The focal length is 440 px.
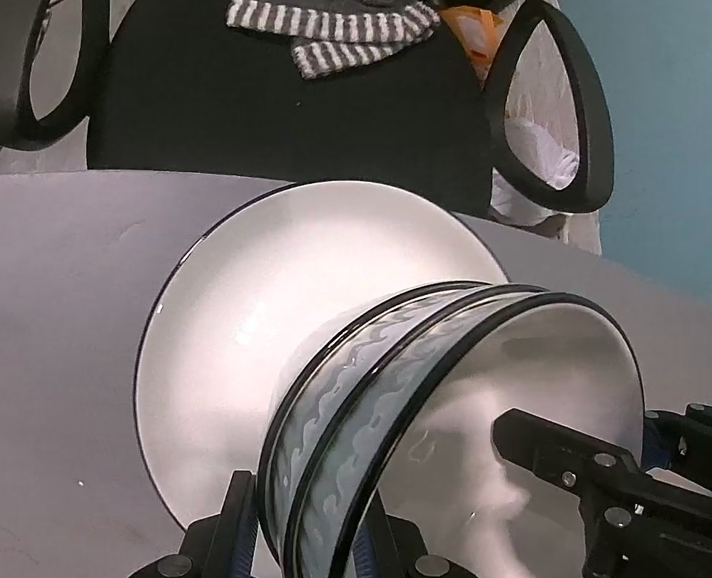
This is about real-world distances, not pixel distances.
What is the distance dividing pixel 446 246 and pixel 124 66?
402 mm

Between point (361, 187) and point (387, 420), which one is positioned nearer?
point (387, 420)

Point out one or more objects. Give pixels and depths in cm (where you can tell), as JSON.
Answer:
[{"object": "stacked bowls", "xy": [375, 431]}, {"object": "white plate", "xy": [247, 317], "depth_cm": 15.1}, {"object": "black chair", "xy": [275, 96], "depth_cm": 43.8}]

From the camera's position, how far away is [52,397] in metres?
0.150

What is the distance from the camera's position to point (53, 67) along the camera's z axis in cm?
73.1

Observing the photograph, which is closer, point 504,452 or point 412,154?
point 504,452

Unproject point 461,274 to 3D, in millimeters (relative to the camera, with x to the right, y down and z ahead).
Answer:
(44, -7, 182)

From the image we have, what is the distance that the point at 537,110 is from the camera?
0.826 meters

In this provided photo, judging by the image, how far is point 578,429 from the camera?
125 mm

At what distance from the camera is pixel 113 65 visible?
37.0 centimetres

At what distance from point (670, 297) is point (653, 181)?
0.369 metres

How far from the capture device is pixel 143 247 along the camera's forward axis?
0.565 ft

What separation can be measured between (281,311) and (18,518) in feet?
0.511

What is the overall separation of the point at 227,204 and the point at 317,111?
12.29 inches

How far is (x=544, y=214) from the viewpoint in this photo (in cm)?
71.6

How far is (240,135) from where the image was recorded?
0.420m

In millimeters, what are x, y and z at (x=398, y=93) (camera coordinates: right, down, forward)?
(56, -238, 495)

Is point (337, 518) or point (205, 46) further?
point (205, 46)
